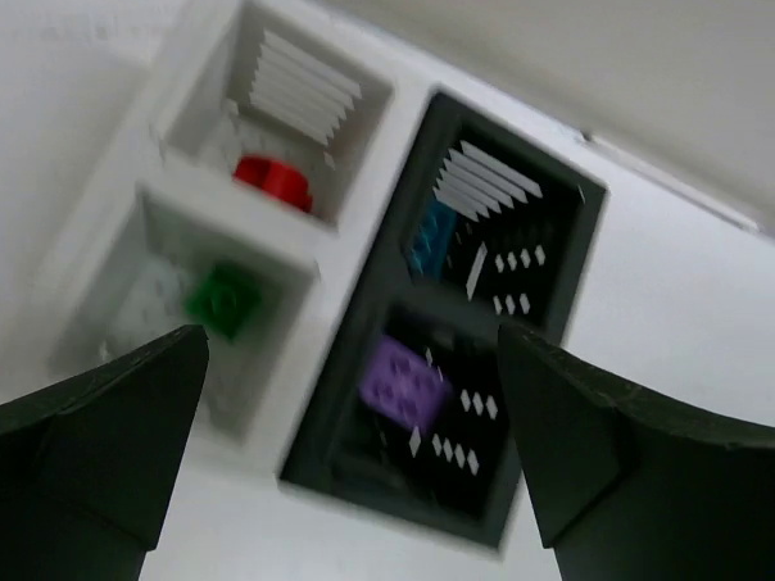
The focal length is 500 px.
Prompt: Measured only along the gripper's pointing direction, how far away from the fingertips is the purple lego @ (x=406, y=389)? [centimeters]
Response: ~3.8 cm.

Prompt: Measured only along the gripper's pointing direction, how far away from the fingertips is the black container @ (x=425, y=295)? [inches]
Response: ~2.0 in.

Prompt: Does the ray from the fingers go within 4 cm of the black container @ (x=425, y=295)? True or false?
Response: False.

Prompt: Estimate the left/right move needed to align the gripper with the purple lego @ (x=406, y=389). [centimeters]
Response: Right by 2.6 cm.

